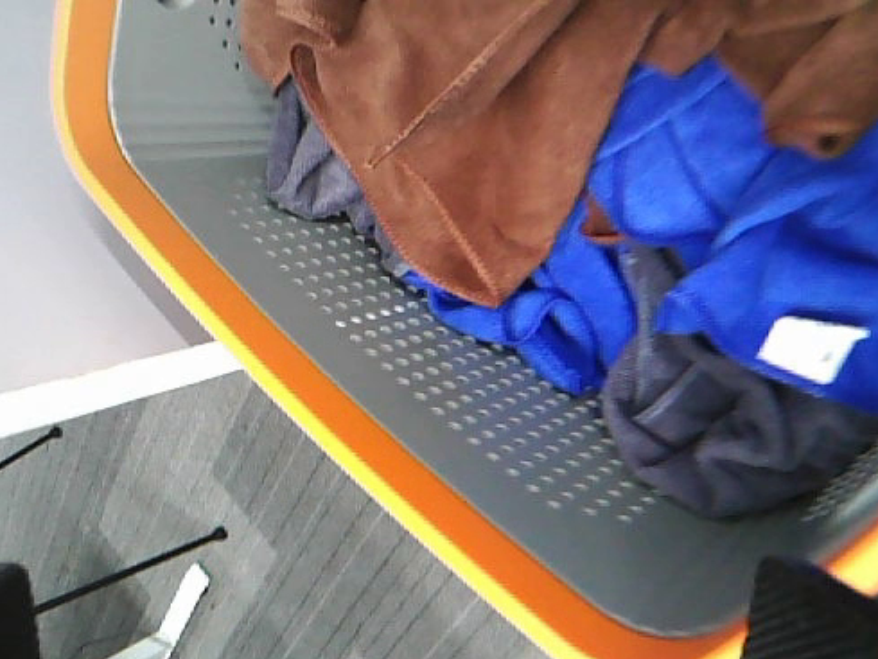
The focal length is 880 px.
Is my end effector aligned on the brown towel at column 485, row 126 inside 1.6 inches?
No.
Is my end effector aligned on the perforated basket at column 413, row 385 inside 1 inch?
No.
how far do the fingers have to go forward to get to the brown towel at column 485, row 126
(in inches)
10.7 inches.
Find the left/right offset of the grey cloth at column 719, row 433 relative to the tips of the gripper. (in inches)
5.1 inches right.
